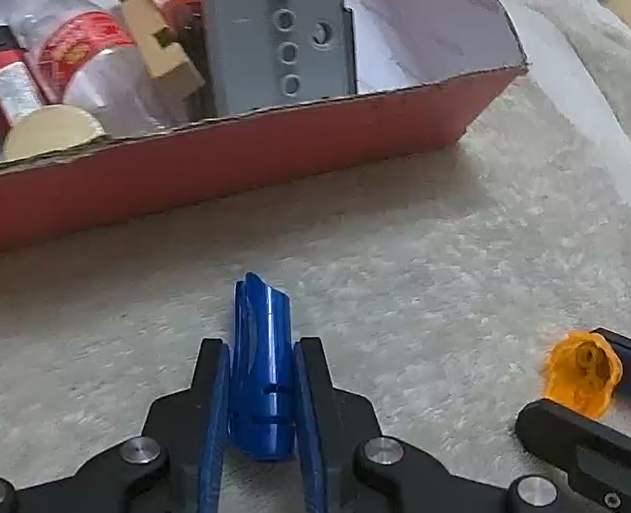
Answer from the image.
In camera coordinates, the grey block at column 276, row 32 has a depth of 13.9 cm.
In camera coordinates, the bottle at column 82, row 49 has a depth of 12.9 cm.
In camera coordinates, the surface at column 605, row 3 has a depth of 37.5 cm.
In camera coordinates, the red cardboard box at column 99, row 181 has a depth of 11.7 cm.
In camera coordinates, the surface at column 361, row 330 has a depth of 14.5 cm.
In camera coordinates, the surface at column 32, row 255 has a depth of 13.5 cm.
